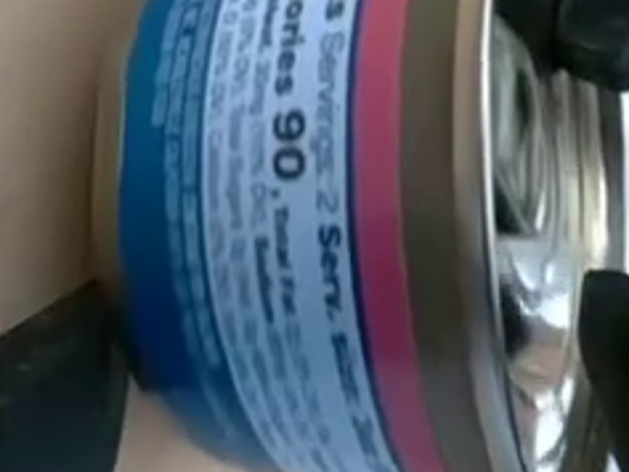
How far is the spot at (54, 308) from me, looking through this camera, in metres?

0.092

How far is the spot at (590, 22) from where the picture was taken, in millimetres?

113

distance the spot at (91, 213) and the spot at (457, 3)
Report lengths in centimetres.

4.8

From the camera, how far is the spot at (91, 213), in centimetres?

10.0

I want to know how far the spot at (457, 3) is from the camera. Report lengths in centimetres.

8.0

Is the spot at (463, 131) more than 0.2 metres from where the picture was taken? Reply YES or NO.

NO.

